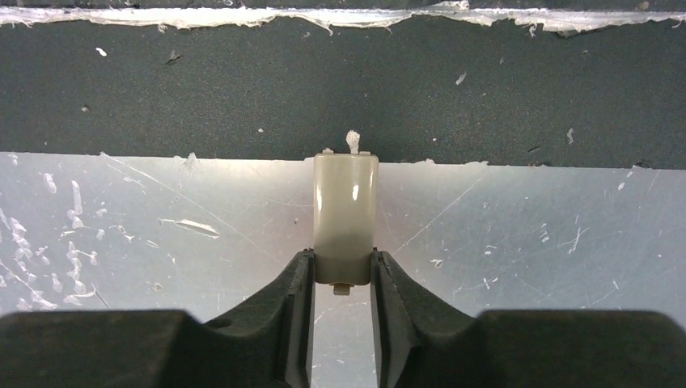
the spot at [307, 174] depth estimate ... 13.5cm.
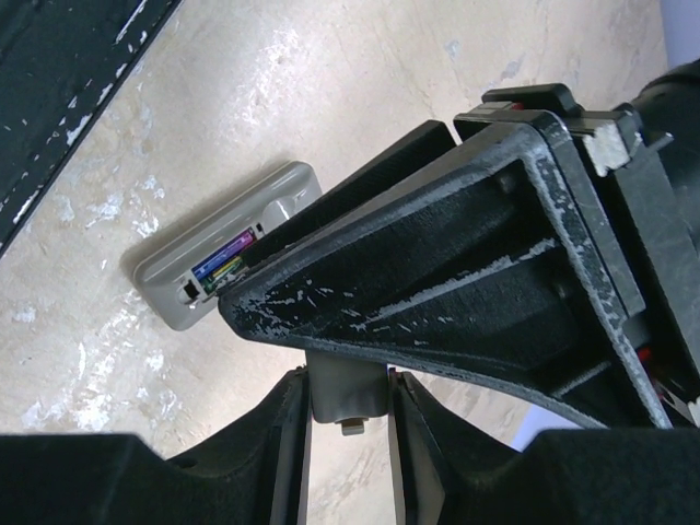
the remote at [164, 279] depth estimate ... 26.7cm.
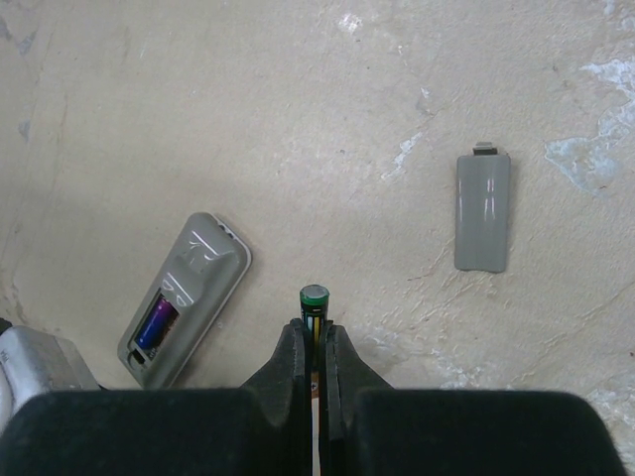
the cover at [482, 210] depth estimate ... 20.4cm.
